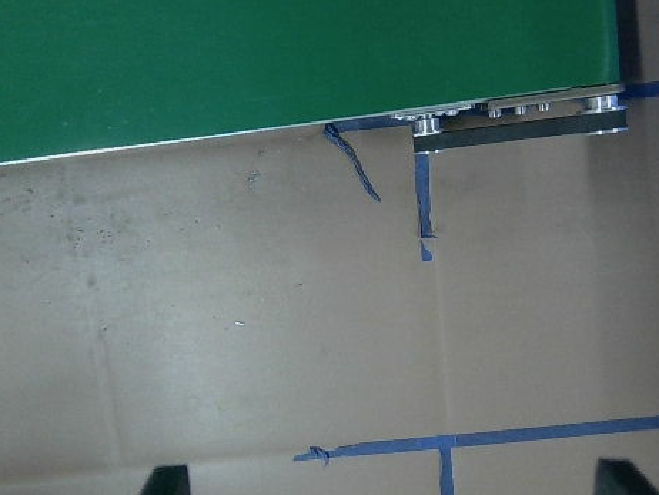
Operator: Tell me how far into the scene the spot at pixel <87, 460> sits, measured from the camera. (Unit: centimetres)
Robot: ~51.0 cm
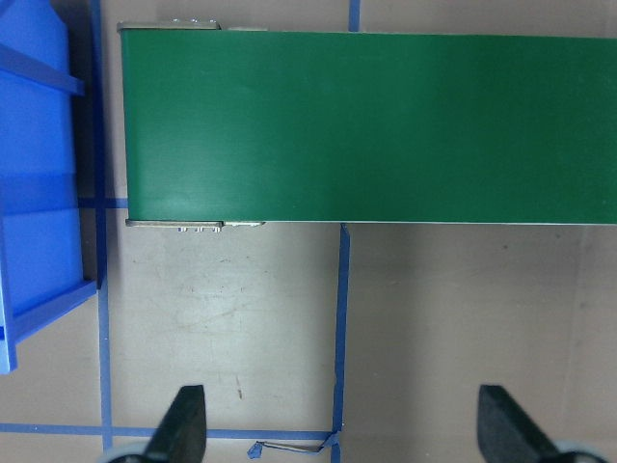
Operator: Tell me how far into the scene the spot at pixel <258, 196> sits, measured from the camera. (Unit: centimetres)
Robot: ~36.7 cm
